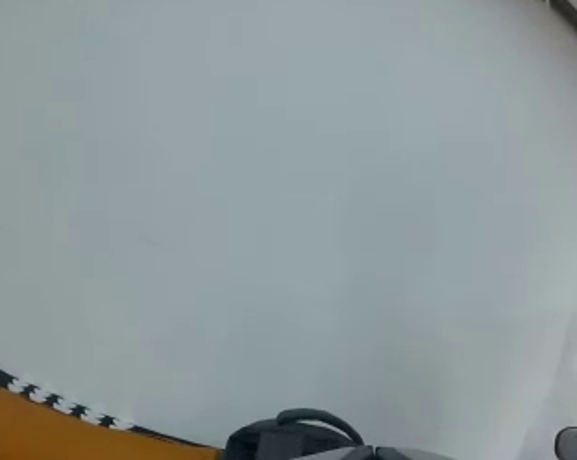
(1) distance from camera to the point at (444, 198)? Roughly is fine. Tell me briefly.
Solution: The depth of the point at (444, 198) is 25 in.
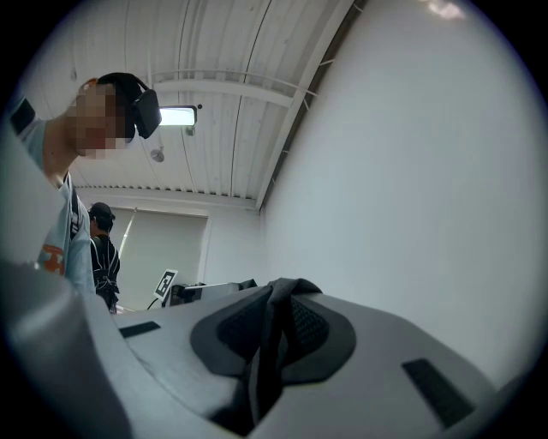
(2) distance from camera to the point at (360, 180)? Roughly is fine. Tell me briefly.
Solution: The depth of the point at (360, 180) is 20 in.
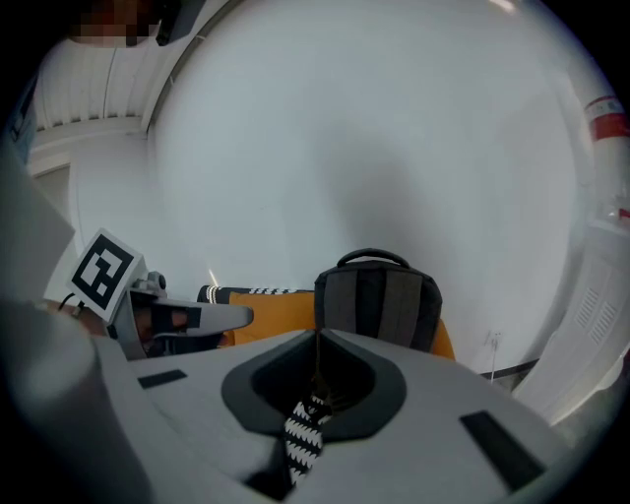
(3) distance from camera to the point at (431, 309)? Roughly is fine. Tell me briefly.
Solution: The depth of the point at (431, 309) is 9 in.
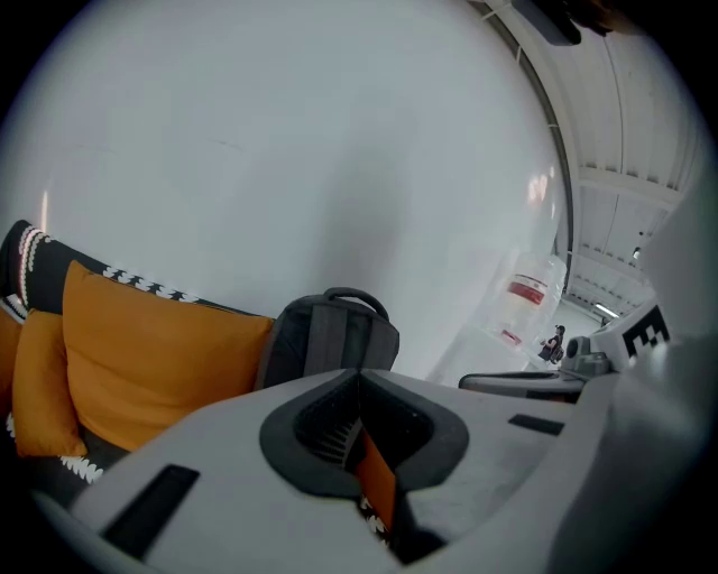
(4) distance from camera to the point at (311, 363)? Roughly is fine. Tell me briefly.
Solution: The depth of the point at (311, 363) is 10 in.
